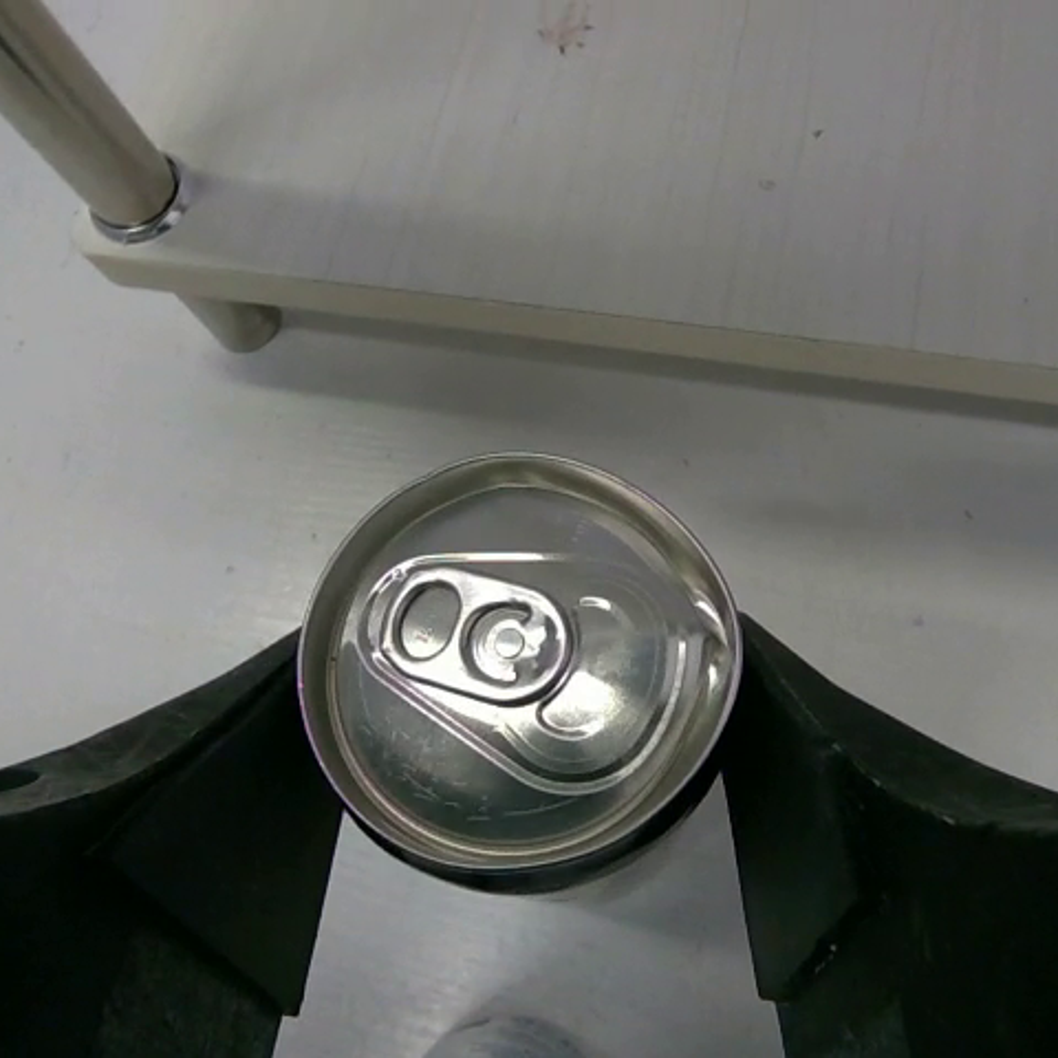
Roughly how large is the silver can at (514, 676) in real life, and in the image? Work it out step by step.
Real span ≈ 5.7 cm
Edge pixels: (464, 885), (567, 461)
Apparent span = √((567 − 464)² + (885 − 461)²) = 436 px
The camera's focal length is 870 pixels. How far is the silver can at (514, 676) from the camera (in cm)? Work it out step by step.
Depth = focal length × real span / apparent span = 870 × 5.7 / 436 = 11.4 cm
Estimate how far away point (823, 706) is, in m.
0.100
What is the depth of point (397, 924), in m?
0.237
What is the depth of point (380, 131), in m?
0.242
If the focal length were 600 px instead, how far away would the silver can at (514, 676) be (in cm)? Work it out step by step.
Depth = focal length × real span / apparent span = 600 × 5.7 / 436 = 7.8 cm
